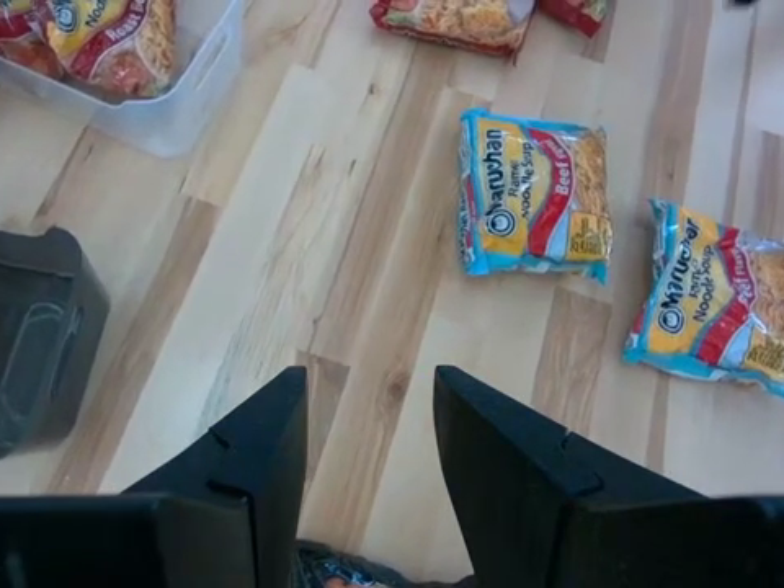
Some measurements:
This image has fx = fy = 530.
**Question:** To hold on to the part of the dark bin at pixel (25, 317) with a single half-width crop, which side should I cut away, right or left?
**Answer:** right

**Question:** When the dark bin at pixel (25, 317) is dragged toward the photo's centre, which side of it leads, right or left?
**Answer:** right

